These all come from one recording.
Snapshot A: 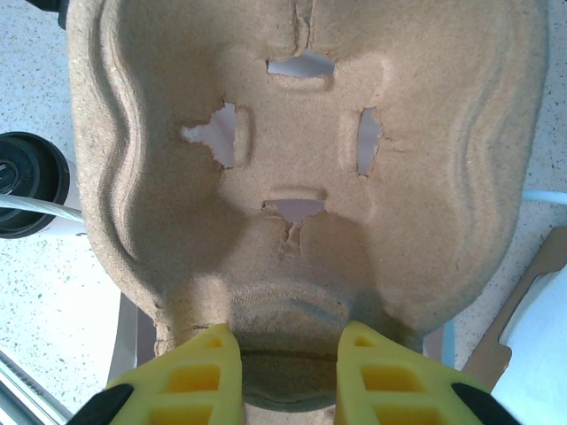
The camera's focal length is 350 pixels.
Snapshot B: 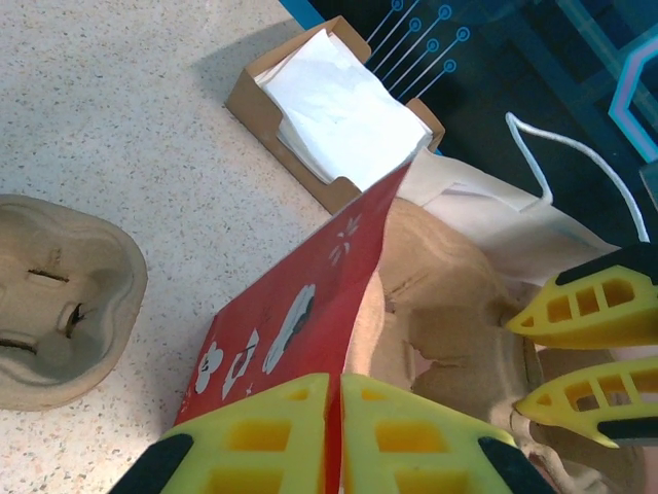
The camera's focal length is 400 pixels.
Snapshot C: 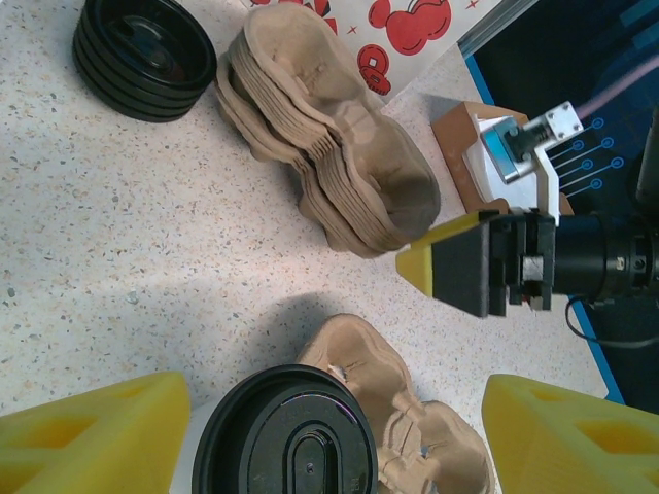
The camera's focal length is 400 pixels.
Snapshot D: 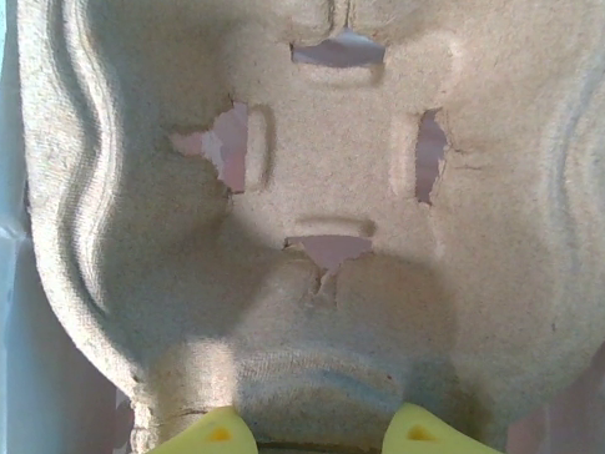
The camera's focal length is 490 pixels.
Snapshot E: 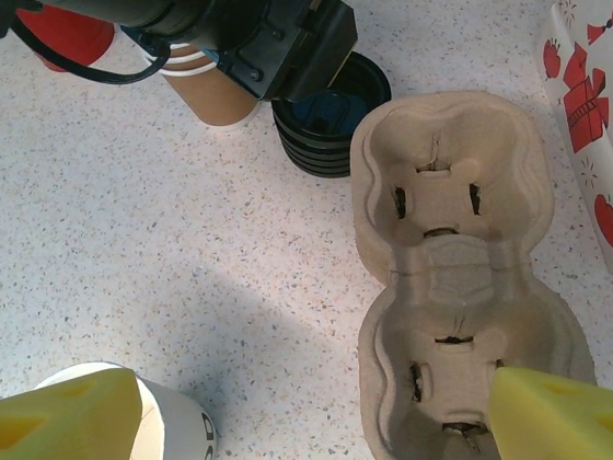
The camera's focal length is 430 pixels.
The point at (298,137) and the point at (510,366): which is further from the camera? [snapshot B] point at (298,137)
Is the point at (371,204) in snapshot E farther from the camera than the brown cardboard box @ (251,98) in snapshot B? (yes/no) no
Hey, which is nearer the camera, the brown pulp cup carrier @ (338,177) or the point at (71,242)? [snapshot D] point at (71,242)
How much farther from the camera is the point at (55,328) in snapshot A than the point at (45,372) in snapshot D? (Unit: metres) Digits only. 0.266
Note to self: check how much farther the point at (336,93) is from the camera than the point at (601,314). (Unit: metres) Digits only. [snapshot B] 0.331
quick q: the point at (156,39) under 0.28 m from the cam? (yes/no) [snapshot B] no
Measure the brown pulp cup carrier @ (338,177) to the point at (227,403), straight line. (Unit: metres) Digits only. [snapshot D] 0.058
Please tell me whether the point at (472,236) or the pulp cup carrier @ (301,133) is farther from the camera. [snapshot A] pulp cup carrier @ (301,133)
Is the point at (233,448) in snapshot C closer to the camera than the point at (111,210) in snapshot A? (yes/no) no
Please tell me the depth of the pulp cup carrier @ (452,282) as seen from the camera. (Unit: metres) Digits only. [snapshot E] 0.214
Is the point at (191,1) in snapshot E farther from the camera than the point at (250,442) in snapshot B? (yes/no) yes
